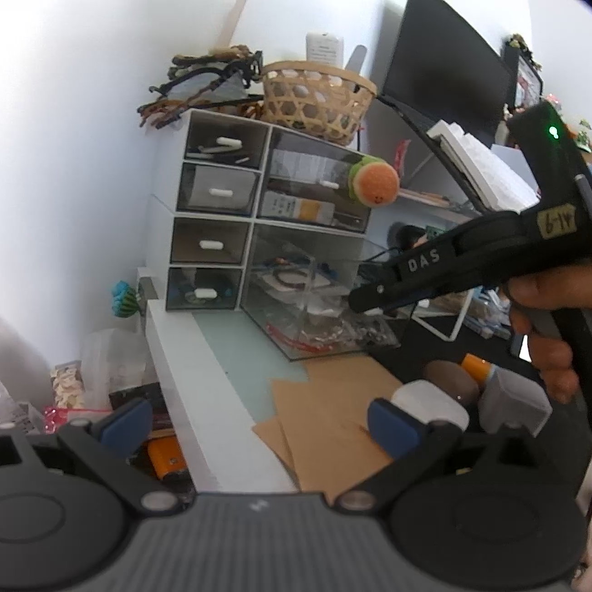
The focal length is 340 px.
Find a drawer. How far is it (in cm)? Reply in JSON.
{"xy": [199, 241], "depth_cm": 28.8}
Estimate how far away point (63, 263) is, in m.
0.381
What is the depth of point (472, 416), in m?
0.229
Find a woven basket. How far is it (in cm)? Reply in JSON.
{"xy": [323, 101], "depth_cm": 25.0}
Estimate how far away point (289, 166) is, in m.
0.295
